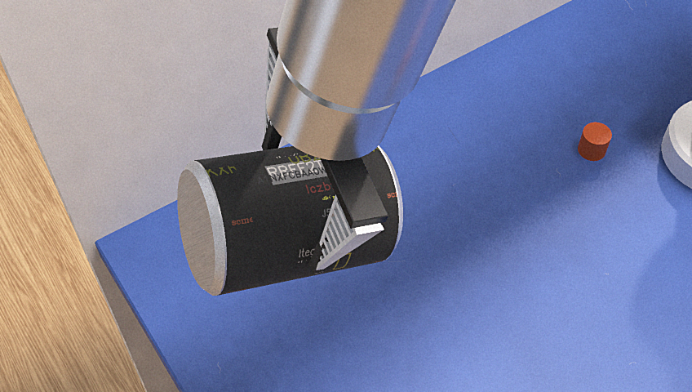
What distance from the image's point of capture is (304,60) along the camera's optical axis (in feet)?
1.333

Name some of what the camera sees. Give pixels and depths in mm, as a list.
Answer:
- cylinder (594, 141): 914 mm

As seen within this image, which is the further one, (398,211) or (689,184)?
(689,184)

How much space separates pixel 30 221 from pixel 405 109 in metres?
0.908

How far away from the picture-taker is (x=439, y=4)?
14.87 inches

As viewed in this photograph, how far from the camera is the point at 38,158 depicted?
1716mm

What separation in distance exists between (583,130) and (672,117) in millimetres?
87

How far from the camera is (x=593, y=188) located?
91.5 cm

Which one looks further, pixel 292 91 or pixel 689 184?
pixel 689 184

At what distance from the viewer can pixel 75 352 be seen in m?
1.500

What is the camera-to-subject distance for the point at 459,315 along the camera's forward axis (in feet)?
2.750

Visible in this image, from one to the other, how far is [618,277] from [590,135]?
0.144 metres

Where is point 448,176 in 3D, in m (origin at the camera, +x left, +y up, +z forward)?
(-0.099, 0.018, 0.923)

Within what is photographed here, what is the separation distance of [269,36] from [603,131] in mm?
511

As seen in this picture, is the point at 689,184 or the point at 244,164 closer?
the point at 244,164

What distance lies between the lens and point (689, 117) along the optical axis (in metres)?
0.919

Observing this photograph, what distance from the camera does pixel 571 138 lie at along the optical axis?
3.115 feet

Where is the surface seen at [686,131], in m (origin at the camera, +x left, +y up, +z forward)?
(-0.324, 0.061, 0.909)
